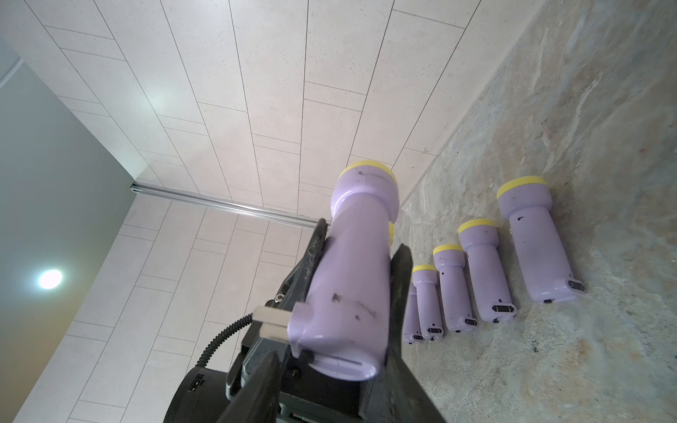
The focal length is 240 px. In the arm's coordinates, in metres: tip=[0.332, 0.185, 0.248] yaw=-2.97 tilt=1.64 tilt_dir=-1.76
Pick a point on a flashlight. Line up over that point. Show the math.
Flashlight: pixel (351, 274)
Spot straight below the gripper: (350, 364)
Error right in the picture ~ 0.028 m
Error up in the picture ~ 0.023 m
Picture right, in the arm's axes = (cos(yaw), sin(yaw)) = (cos(-2.97), sin(-2.97)) = (-0.985, -0.171)
Picture up, in the arm's axes = (-sin(yaw), cos(yaw)) = (0.171, -0.985)
Move = error right * picture right + error up * picture up = 0.028 * (-0.985, -0.171) + 0.023 * (0.171, -0.985) = (-0.024, -0.027) m
New position = tip + move = (0.332, 0.185) + (-0.024, -0.027) = (0.308, 0.158) m
Distance to move = sqrt((-0.024)**2 + (-0.027)**2) = 0.036 m
Lined up already (within 0.02 m)? 0.036 >= 0.02, so no
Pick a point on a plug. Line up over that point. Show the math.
Plug: pixel (273, 322)
Spot straight below the gripper: (350, 364)
Error right in the picture ~ -0.003 m
Error up in the picture ~ 0.025 m
Picture right, in the arm's axes = (cos(yaw), sin(yaw)) = (cos(-2.97), sin(-2.97)) = (-0.985, -0.171)
Picture up, in the arm's axes = (-sin(yaw), cos(yaw)) = (0.171, -0.985)
Move = error right * picture right + error up * picture up = -0.003 * (-0.985, -0.171) + 0.025 * (0.171, -0.985) = (0.007, -0.024) m
New position = tip + move = (0.332, 0.185) + (0.007, -0.024) = (0.339, 0.161) m
Distance to move = sqrt(0.007**2 + (-0.024)**2) = 0.025 m
Lined up already (within 0.02 m)? 0.025 >= 0.02, so no
